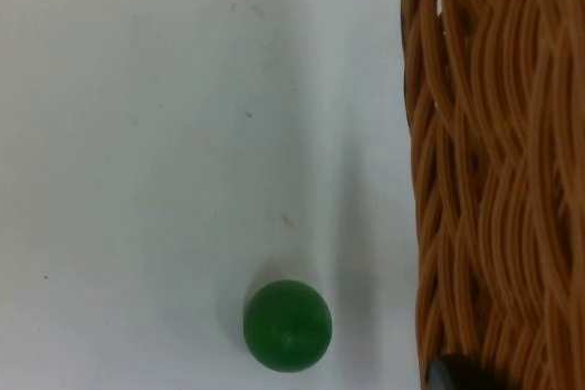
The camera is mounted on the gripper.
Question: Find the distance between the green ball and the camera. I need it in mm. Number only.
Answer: 322

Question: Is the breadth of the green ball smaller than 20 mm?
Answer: no

